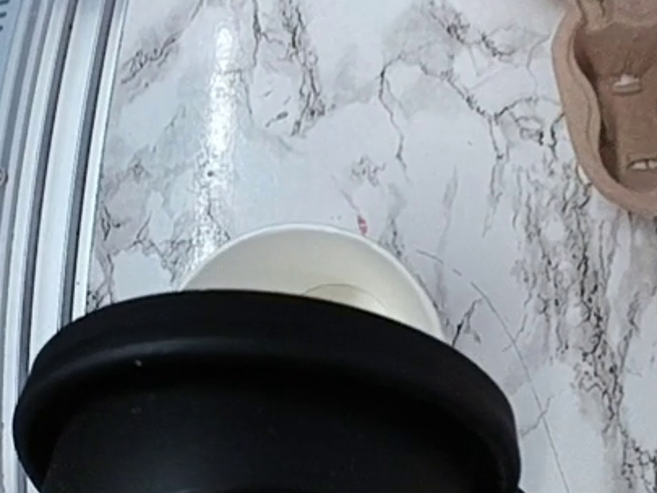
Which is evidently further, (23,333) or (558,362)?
(23,333)

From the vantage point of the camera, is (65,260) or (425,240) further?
(65,260)

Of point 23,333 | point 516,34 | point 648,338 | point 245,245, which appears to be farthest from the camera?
point 23,333

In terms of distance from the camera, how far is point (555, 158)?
0.261 m

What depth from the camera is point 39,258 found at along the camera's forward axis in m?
0.294

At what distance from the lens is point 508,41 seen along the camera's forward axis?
27.0 centimetres

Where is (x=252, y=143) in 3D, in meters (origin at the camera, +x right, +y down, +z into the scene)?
(-0.039, -0.053, 0.281)

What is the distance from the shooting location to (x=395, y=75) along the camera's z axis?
0.275 metres

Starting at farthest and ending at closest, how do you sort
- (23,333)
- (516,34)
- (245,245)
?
(23,333) → (516,34) → (245,245)

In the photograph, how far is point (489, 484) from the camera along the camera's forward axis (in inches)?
3.11

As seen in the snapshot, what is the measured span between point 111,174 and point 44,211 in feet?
0.165

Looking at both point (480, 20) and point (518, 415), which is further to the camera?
point (480, 20)

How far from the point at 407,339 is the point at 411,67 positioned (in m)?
0.235

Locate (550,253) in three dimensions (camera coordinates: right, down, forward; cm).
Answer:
(10.8, 0.3, 25.7)

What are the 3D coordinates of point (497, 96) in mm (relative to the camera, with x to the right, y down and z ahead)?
(86, -75, 268)

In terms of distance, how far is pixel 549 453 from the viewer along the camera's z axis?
0.247 metres

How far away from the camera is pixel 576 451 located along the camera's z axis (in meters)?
0.245

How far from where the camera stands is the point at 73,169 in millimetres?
297

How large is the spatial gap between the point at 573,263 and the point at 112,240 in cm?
23.7

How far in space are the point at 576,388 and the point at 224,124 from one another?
0.222 meters

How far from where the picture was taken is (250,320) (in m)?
0.060

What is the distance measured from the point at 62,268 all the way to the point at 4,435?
11.4 cm

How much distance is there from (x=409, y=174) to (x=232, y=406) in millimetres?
223
